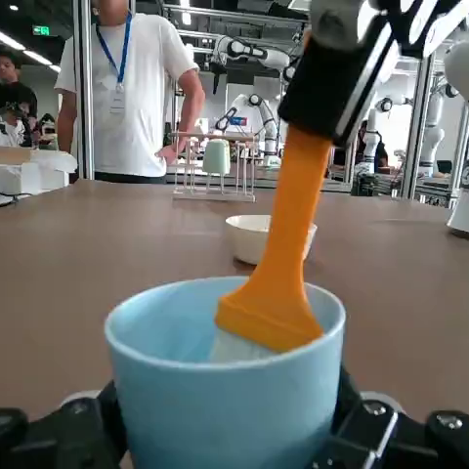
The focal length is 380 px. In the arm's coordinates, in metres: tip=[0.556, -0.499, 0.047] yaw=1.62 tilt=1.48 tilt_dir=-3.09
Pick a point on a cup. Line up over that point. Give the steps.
Cup: at (228, 381)
Going straight down, the gripper lands at: (238, 362)
Error right in the image ≈ 0.002 m
Error up in the image ≈ -0.067 m
Image right, in the arm's axes = (cos(yaw), sin(yaw)) = (cos(1.62), sin(1.62)) = (-0.049, 0.999)
Image up, in the arm's axes = (-sin(yaw), cos(yaw)) = (-0.999, -0.049)
Move = error right × image right + error up × image up = 0.002 × (-0.049, 0.999) + (-0.067) × (-0.999, -0.049) = (0.067, 0.005) m
New position = tip + move = (0.556, -0.499) + (0.067, 0.005) = (0.623, -0.494) m
Length of the move = √(0.067² + 0.005²) = 0.067 m
Lined up before moving (within 0.02 m)? 0.067 ≥ 0.02, so no
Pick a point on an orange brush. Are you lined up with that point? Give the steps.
Orange brush: at (281, 235)
Going straight down, the gripper lands at: (238, 362)
Error right in the image ≈ 0.013 m
Error up in the image ≈ -0.023 m (measured parallel to the ground, though from here the point appears above the landing spot)
Image right, in the arm's axes = (cos(yaw), sin(yaw)) = (cos(1.62), sin(1.62)) = (-0.049, 0.999)
Image up, in the arm's axes = (-sin(yaw), cos(yaw)) = (-0.999, -0.049)
Move = error right × image right + error up × image up = 0.013 × (-0.049, 0.999) + (-0.023) × (-0.999, -0.049) = (0.022, 0.014) m
New position = tip + move = (0.556, -0.499) + (0.022, 0.014) = (0.578, -0.485) m
Length of the move = √(0.022² + 0.014²) = 0.026 m
Lined up (within 0.02 m)? 0.026 ≥ 0.02, so no
